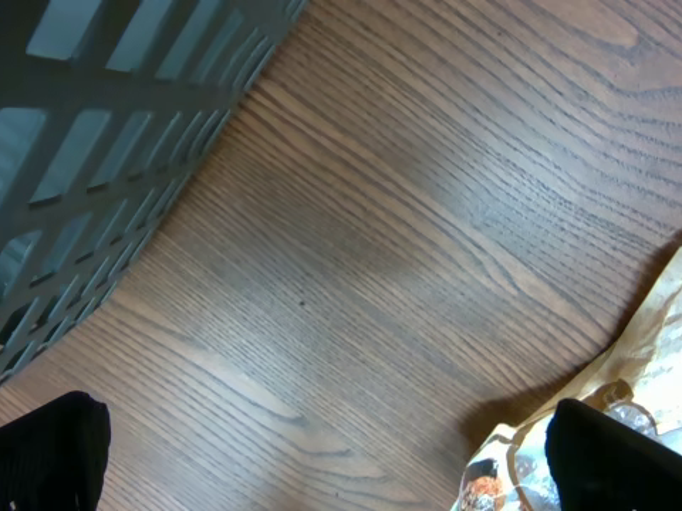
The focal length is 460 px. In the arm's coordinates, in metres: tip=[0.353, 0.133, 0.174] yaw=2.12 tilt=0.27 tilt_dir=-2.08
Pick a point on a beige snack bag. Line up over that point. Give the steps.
Beige snack bag: pixel (679, 381)
Spot straight below the gripper: (362, 246)
Offset right in the picture ≈ 0.163 m
Offset up in the picture ≈ -0.057 m
Picture right, in the arm's axes = (cos(yaw), sin(yaw)) = (cos(2.12), sin(2.12)) = (-0.522, 0.853)
Picture up, in the arm's axes = (-sin(yaw), cos(yaw)) = (-0.853, -0.522)
Move = offset right * picture right + offset up * picture up = 0.163 * (-0.522, 0.853) + (-0.057) * (-0.853, -0.522) = (-0.036, 0.169) m
New position = tip + move = (0.353, 0.133) + (-0.036, 0.169) = (0.317, 0.302) m
Distance to move = sqrt((-0.036)^2 + 0.169^2) = 0.173 m
Lined up before moving (within 0.02 m)? 0.173 >= 0.02, so no
